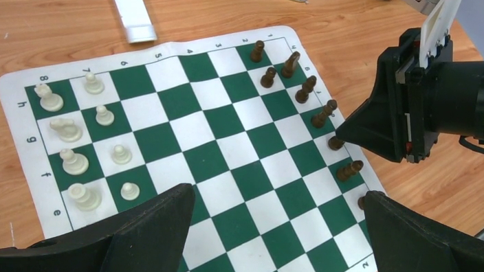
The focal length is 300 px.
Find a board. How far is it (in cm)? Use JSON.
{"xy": [216, 132], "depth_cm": 32.5}
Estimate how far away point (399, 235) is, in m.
0.10
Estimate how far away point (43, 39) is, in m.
0.30
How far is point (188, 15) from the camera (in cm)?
36.8
